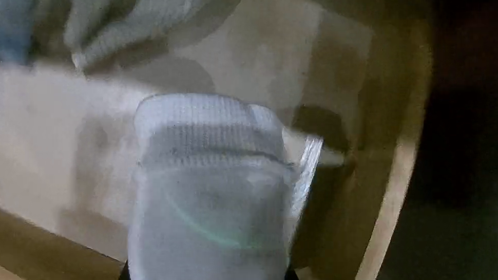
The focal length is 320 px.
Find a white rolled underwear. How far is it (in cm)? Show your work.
Position in the image: (210, 235)
Endpoints: (129, 228), (285, 236)
Apparent size = sqrt((285 - 129)^2 + (236 - 228)^2) = 156 px
Real size: about 4.9 cm
Distance from the camera = focal length * real size / apparent size = 320 * 4.9 / 156 = 10.1 cm
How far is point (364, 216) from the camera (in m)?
0.12
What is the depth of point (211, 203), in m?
0.09
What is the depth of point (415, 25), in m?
0.11
